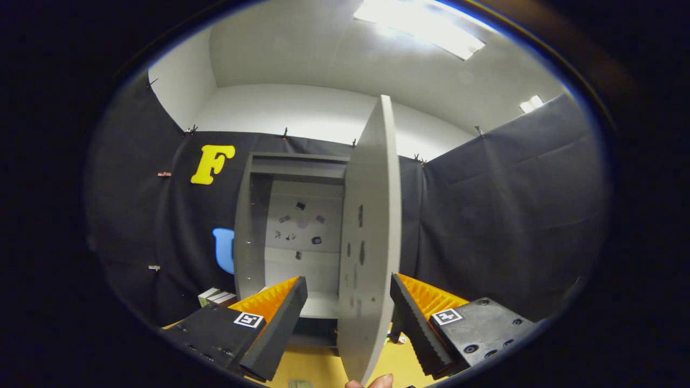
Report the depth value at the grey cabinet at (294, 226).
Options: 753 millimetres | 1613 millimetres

753 millimetres

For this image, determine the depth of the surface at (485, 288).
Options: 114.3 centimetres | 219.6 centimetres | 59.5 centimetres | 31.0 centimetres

59.5 centimetres

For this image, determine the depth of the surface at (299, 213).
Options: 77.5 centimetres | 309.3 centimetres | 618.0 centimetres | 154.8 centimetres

77.5 centimetres

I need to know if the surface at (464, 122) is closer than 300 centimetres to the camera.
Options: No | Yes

Yes

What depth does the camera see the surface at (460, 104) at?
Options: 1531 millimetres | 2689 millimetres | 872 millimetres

1531 millimetres

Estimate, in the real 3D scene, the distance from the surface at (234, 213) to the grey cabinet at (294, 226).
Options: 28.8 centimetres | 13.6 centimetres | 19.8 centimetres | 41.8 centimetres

41.8 centimetres

